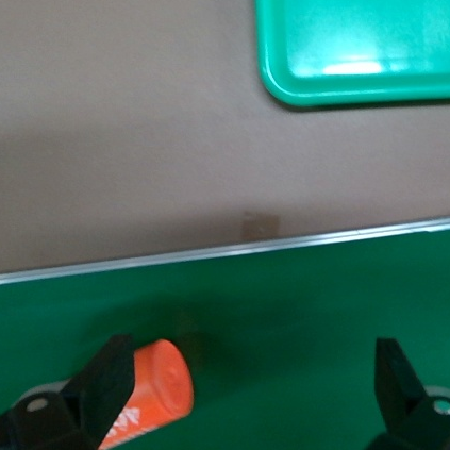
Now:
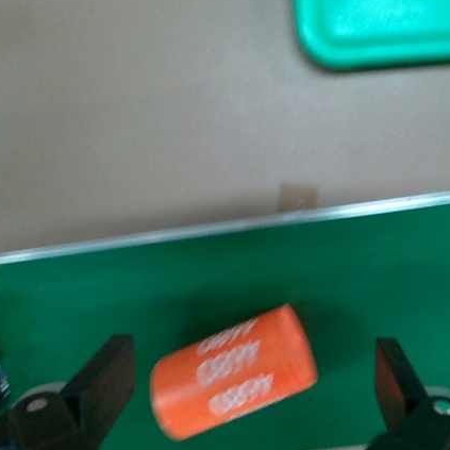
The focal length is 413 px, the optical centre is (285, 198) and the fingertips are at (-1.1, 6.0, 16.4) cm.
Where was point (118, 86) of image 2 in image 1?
[92, 117]
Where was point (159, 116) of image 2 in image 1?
[130, 146]
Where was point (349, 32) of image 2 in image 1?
[310, 74]
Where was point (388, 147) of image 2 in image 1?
[346, 179]
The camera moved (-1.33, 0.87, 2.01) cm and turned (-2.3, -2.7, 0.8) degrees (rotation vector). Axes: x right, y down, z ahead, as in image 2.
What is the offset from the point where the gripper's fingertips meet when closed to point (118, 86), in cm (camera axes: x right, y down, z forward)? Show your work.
In image 1: (92, 117)
Lens distortion: small
Without the rotation = (92, 117) rotated by (2.3, 2.7, -0.8) degrees = (113, 104)
Parallax in y = 104 - 86 = 18 px
Pixels from centre = 104 - 198 = -94 px
Depth = (focal length · move down - pixels from centre · move ahead) / parallax = (413 · 0.87 - (-94) · 2.01) / 18 = (359.31 - (-188.94)) / 18 = 548.25 / 18 = 30.5 cm
Right of the camera = (x - centre x) · depth / focal length = (118 - 285) · 30.5 / 413 = -12.3 cm
Down from the camera = (y - centre y) · depth / focal length = (86 - 198) · 30.5 / 413 = -8.3 cm
From the fingertips = (right, down, depth) - fingertips = (-12.3, -8.3, 30.5) - (-1.1, 6.0, 16.4) = (-11.2, -14.3, 14.1) cm
If I closed now, would that point be between the fingertips? no
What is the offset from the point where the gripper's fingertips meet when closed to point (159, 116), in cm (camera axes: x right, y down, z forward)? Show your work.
In image 1: (130, 146)
Lens distortion: small
Without the rotation = (130, 146) rotated by (2.3, 2.7, -0.8) degrees = (150, 132)
Parallax in y = 132 - 116 = 16 px
Pixels from centre = 132 - 198 = -66 px
Depth = (focal length · move down - pixels from centre · move ahead) / parallax = (413 · 0.87 - (-66) · 2.01) / 16 = (359.31 - (-132.66)) / 16 = 491.97 / 16 = 30.7 cm
Right of the camera = (x - centre x) · depth / focal length = (159 - 285) · 30.7 / 413 = -9.4 cm
Down from the camera = (y - centre y) · depth / focal length = (116 - 198) · 30.7 / 413 = -6.1 cm
From the fingertips = (right, down, depth) - fingertips = (-9.4, -6.1, 30.7) - (-1.1, 6.0, 16.4) = (-8.3, -12.1, 14.3) cm
If I closed now, would that point be between the fingertips? no
